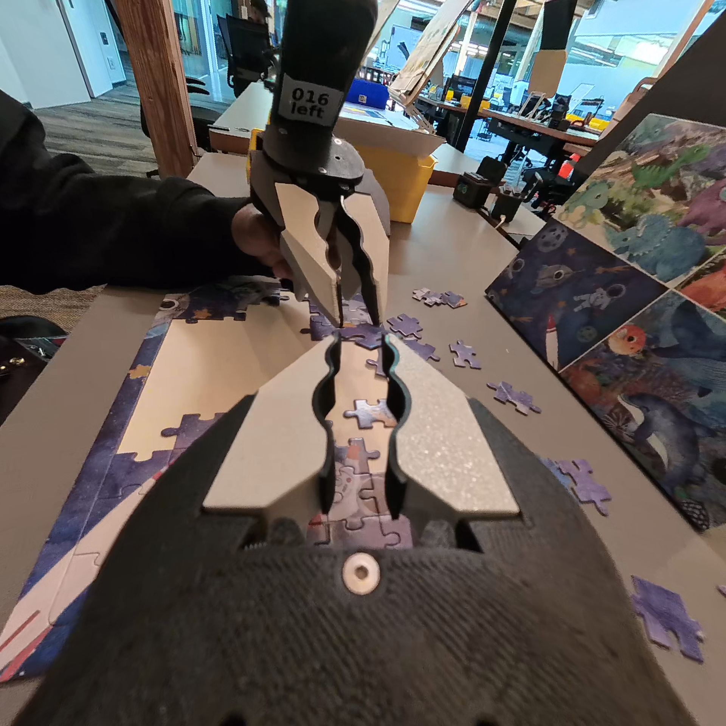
For this image, determine the depth of the spot at [181, 249]. I need it in cm. No need to be exact. Number only.
29
The spot at [435, 322] or the spot at [702, 644]: which one is farther away from the camera?
spot at [435, 322]
Tell me which of the spot at [130, 361] and the spot at [289, 68] is more distant from the lens.
spot at [130, 361]
Please identify which of the spot at [538, 187] and the spot at [183, 126] is nearest the camera.
spot at [538, 187]
